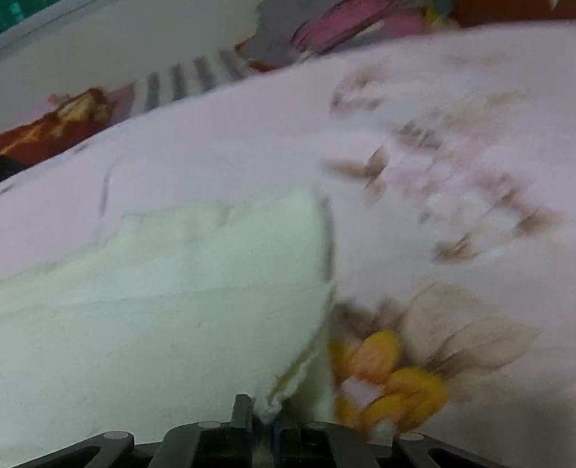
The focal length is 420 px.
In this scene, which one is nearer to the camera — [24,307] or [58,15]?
[24,307]

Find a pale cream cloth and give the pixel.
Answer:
(83, 342)

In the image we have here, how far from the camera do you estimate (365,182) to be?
27.8 centimetres

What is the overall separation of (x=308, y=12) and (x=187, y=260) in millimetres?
1242

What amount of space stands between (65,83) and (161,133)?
1.58 metres

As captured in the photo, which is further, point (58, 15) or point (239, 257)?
point (58, 15)

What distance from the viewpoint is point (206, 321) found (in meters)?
0.19

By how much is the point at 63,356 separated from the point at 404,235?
8.01 inches

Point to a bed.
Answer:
(520,110)

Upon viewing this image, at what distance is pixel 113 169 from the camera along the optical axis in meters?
0.36

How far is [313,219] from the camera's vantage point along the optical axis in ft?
0.81

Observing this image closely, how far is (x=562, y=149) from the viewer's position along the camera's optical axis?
26.6 cm

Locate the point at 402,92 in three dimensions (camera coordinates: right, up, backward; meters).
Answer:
(0.106, 0.134, -0.370)

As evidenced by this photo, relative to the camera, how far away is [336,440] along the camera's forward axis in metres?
0.09

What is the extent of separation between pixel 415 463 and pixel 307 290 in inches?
4.84

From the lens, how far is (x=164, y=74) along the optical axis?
5.289 ft

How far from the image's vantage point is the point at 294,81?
428 millimetres

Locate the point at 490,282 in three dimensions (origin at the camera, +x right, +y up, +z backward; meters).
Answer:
(0.103, -0.021, -0.197)

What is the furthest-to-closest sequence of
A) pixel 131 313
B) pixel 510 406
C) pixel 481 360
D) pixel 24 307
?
pixel 24 307 → pixel 131 313 → pixel 481 360 → pixel 510 406
